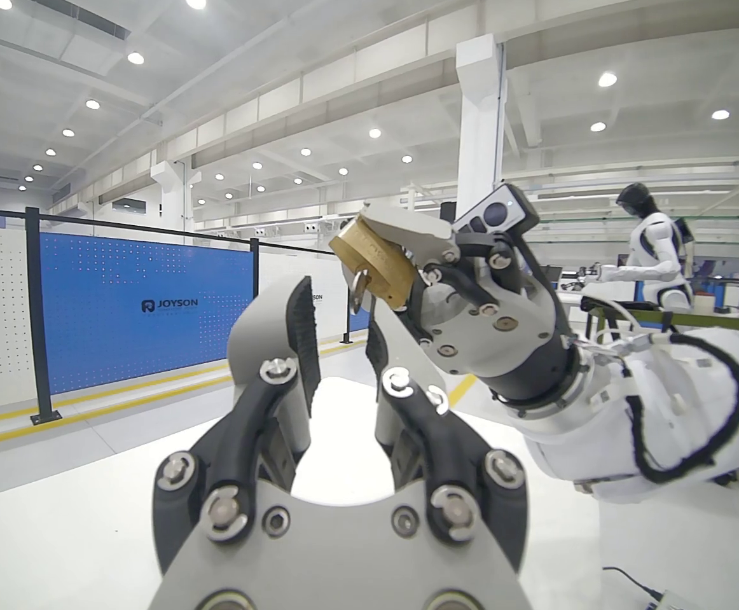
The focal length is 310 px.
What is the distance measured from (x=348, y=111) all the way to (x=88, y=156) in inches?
229.26

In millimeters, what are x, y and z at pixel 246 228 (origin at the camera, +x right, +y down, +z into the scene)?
(-3038, -1887, 7346)

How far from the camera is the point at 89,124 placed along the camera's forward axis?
16.648 ft

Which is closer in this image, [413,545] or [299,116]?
[413,545]

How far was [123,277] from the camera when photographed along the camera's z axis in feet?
5.724

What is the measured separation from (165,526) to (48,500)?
47.2 cm

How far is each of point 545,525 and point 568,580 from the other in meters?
0.076

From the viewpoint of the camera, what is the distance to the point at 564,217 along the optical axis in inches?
239.99

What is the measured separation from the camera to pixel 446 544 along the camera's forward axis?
0.200ft

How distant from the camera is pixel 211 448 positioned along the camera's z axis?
0.258 ft

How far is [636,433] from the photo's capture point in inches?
8.50

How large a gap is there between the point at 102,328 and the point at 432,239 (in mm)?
2233

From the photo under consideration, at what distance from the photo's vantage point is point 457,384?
2672mm

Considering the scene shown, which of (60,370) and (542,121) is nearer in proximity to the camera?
(60,370)

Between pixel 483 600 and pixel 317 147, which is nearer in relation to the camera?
pixel 483 600

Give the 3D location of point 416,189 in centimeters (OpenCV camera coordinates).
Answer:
(98.6, -241.2, 640.4)

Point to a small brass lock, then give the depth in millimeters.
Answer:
(374, 257), 169 millimeters

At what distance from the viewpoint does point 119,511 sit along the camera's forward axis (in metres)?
0.323
